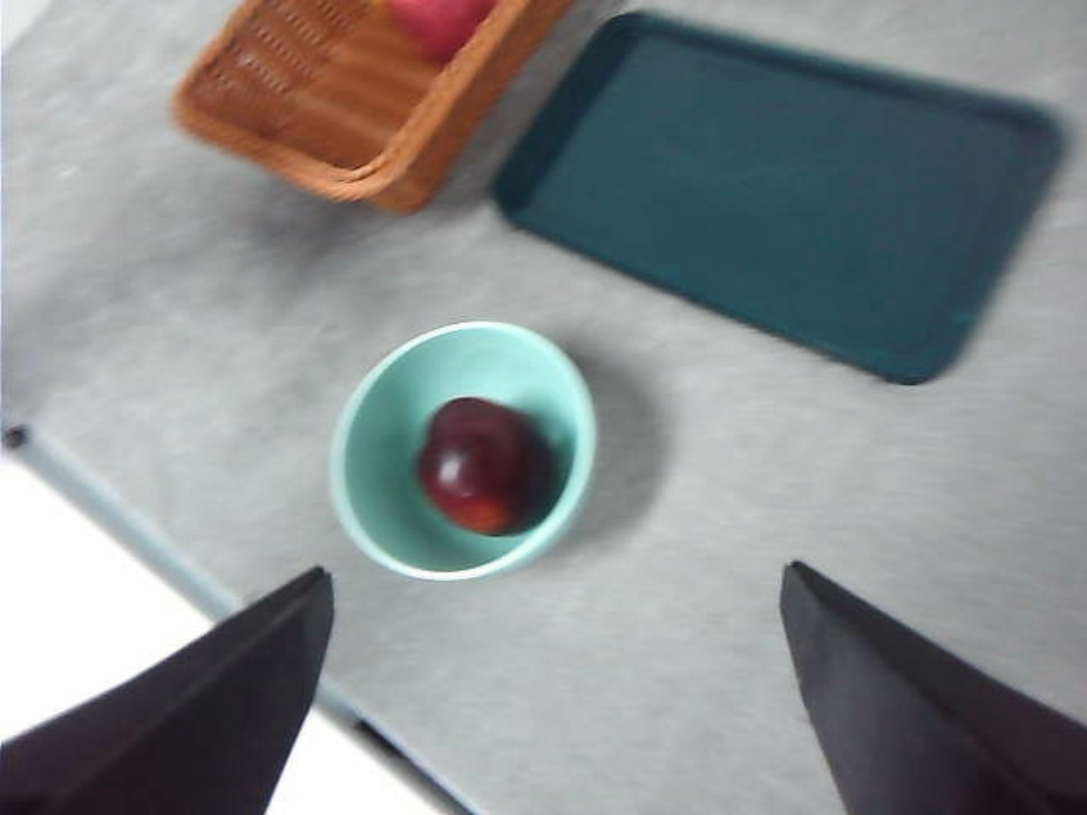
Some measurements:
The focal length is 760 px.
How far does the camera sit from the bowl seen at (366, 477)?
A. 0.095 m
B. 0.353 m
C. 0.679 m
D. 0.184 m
B. 0.353 m
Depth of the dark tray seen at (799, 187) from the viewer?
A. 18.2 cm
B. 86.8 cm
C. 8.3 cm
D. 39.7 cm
D. 39.7 cm
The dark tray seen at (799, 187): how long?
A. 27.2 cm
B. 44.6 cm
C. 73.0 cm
A. 27.2 cm
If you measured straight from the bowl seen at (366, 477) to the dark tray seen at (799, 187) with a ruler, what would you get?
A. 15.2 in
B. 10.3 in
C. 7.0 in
B. 10.3 in
